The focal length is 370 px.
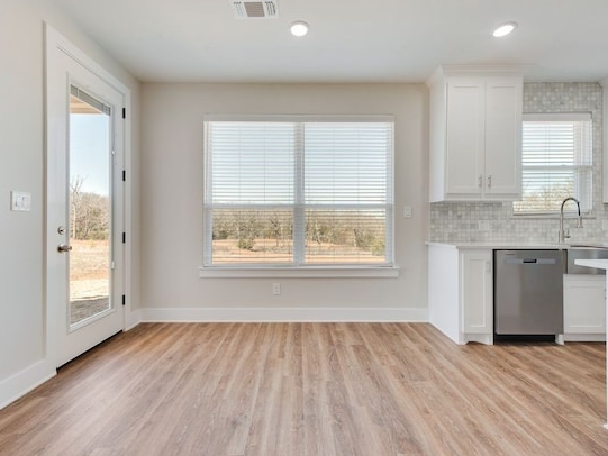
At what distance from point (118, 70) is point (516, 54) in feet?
12.1

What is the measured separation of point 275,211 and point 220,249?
2.42ft

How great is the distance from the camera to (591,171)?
396cm

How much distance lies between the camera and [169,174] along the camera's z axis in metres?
3.98

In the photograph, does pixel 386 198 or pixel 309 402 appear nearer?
pixel 309 402

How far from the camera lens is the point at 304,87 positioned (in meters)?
4.00

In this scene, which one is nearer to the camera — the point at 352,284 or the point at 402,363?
the point at 402,363

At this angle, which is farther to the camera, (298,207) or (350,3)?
(298,207)

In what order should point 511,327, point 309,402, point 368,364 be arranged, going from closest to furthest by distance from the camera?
point 309,402, point 368,364, point 511,327

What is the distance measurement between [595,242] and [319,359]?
328cm

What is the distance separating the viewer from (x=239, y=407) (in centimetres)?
212

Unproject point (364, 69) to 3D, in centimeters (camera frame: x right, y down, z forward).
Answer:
(60, -157, 362)

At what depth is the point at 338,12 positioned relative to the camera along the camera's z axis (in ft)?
8.74

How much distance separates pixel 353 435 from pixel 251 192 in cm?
271

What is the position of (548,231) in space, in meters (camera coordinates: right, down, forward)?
(2.61, 0.04, 3.94)

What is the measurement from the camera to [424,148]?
13.2 ft

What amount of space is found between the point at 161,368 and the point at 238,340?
79 centimetres

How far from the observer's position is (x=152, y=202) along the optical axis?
3.98 meters

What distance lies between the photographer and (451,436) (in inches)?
73.0

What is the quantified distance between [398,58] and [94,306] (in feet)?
11.5

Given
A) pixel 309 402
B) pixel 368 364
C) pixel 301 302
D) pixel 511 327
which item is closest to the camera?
pixel 309 402

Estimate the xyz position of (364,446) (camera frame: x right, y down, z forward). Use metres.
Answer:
(0.29, 1.04, 1.76)

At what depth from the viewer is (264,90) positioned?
3981 mm
